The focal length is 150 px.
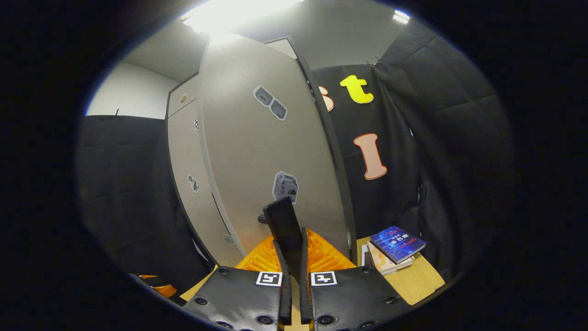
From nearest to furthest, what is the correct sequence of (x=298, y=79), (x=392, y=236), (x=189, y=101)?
(x=298, y=79) < (x=189, y=101) < (x=392, y=236)

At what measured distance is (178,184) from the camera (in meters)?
0.382

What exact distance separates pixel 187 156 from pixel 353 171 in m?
0.844

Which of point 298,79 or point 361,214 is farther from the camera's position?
point 361,214

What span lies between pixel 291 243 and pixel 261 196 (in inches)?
2.55

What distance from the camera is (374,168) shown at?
846mm

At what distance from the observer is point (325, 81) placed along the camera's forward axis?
84.7cm

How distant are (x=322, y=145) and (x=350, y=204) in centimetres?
16.3

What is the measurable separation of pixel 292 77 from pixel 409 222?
1.145 meters

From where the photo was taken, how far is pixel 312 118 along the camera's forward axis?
0.273 m

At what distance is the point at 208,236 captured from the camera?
0.387 meters

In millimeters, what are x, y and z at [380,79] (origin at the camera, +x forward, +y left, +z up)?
(778, -634, 761)

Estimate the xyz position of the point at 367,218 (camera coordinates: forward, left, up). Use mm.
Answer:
(870, -490, -379)

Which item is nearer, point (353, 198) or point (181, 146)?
point (181, 146)

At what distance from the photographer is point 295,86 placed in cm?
25.3

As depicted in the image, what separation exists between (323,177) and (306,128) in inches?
4.15

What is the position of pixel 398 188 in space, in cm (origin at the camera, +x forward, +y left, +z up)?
(82.9, -70.9, -15.1)

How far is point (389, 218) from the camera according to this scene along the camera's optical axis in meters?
0.861

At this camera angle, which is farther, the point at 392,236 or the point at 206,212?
the point at 392,236

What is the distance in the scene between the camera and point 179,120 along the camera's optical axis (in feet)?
1.209

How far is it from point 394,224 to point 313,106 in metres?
1.092

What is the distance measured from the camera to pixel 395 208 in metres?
0.844

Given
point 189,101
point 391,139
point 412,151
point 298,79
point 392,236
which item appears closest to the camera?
point 298,79
